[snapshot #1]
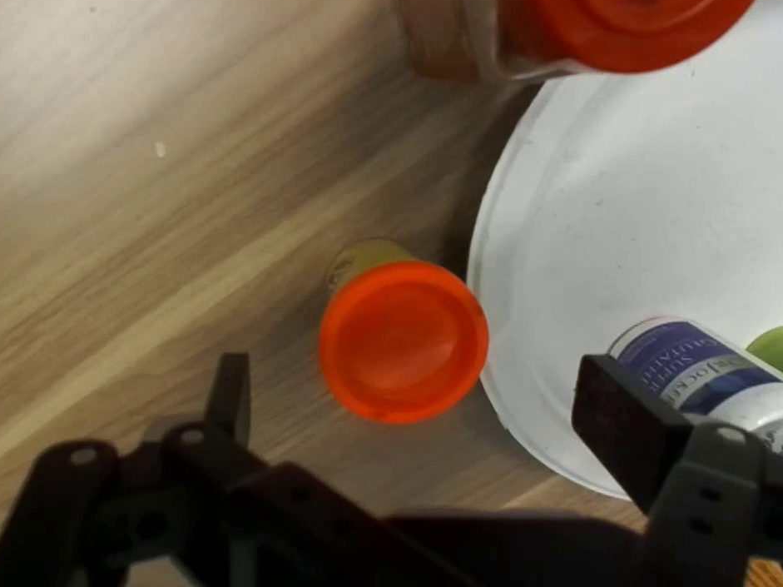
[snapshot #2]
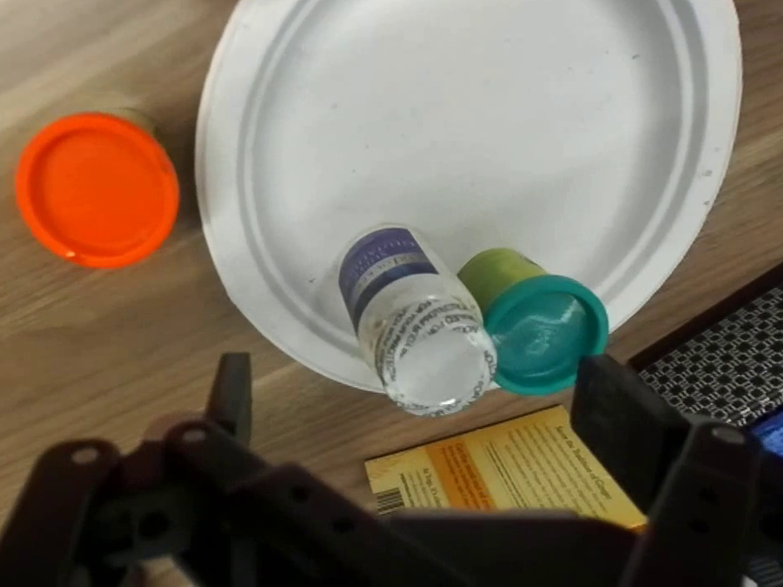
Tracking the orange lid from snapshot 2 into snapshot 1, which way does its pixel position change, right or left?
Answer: right
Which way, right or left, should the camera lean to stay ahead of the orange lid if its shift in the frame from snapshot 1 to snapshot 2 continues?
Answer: left
